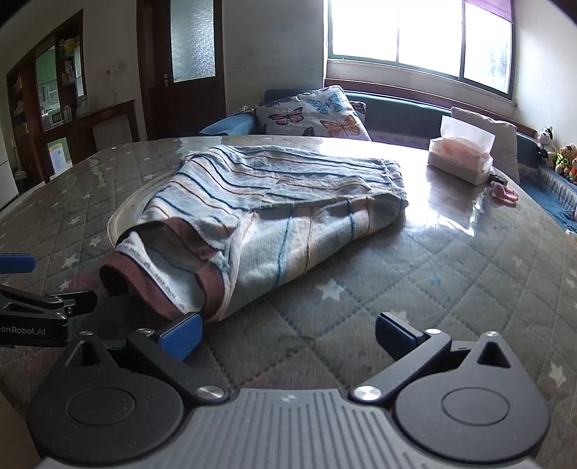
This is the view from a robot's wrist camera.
Question: How far off is the butterfly pillow at (309,113) from the point at (372,272) in meters?
Answer: 1.51

Question: Give me the range from the camera to the tissue box at (461,158). (Unit: meters)
Answer: 0.41

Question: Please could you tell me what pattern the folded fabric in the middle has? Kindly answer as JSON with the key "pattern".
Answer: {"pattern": "stripes"}

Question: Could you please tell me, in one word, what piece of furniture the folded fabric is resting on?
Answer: Table

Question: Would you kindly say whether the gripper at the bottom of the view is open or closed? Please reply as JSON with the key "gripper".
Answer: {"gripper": "open"}

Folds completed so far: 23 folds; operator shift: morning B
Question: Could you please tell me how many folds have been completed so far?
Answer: 23 folds

